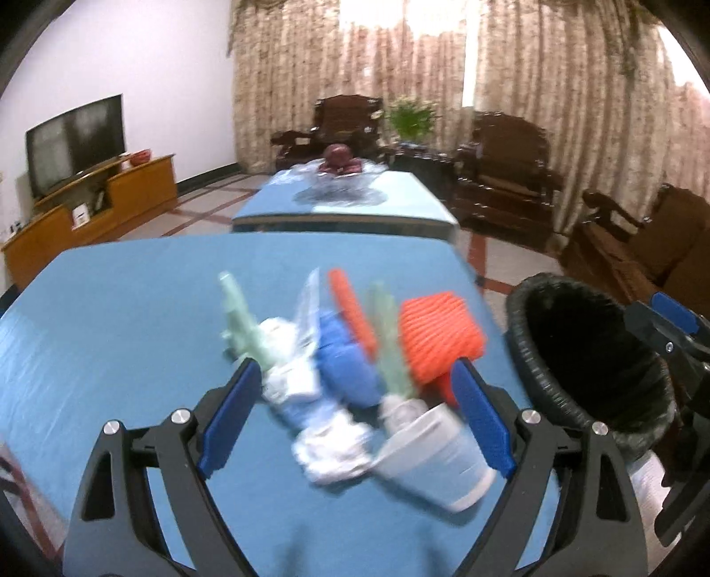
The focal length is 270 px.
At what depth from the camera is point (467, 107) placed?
1.992 meters

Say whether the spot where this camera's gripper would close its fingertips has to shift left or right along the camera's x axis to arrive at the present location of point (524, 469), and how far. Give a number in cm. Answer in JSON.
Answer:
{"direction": "right", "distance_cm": 4.2}

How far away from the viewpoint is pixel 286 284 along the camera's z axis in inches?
15.74

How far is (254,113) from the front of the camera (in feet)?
9.487

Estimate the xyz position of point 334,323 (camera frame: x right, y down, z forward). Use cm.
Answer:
(-1.8, 2.6, 22.4)

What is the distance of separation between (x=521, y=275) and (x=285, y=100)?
10.348 ft

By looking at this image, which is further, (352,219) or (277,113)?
(277,113)

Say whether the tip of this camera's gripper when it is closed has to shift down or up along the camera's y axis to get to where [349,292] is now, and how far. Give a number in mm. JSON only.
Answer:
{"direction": "up", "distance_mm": 33}

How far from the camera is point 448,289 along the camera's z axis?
0.402 metres

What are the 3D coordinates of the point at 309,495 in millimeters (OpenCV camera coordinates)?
(-37, 162, 169)

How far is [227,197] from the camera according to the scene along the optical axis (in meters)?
2.456

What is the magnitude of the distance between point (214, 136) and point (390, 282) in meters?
3.742

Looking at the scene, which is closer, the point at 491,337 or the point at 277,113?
the point at 491,337

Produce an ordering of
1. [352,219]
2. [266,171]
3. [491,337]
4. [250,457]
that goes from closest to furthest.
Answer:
[250,457] → [491,337] → [352,219] → [266,171]

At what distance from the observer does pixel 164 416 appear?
207 mm

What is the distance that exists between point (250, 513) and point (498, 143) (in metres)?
2.689

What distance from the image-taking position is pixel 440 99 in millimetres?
2047

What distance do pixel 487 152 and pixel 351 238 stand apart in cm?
219.2

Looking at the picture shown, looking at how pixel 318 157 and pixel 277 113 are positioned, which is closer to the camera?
pixel 318 157

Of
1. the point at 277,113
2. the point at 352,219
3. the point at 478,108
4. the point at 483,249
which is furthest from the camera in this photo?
the point at 277,113

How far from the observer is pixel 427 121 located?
183.2cm

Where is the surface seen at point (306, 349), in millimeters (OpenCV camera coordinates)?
(-42, 49, 224)

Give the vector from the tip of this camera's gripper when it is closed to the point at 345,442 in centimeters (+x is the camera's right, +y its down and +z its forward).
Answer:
(-0.8, 8.0, 5.5)

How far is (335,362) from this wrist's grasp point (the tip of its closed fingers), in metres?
0.084

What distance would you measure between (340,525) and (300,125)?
11.397 ft

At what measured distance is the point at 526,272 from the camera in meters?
1.437

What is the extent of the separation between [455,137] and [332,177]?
87.57 inches
